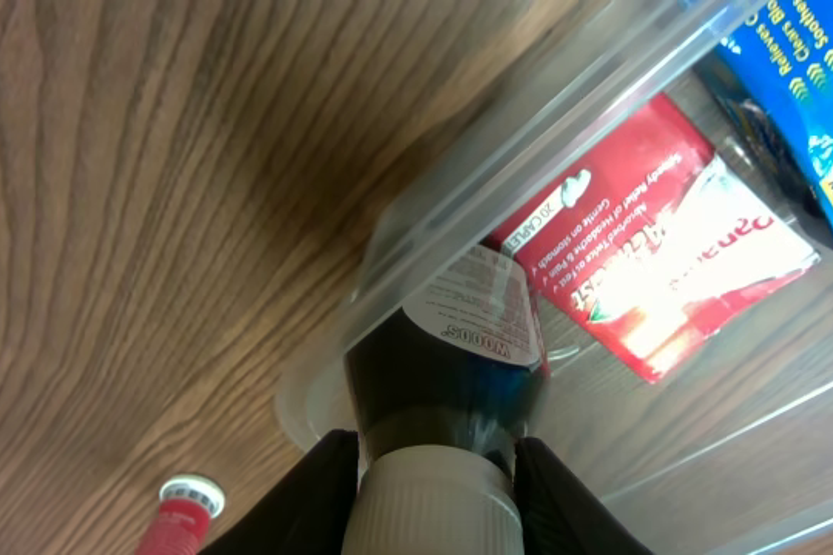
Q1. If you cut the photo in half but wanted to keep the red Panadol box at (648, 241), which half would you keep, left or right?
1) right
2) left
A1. 1) right

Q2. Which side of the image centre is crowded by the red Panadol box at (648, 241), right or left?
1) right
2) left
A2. 1) right

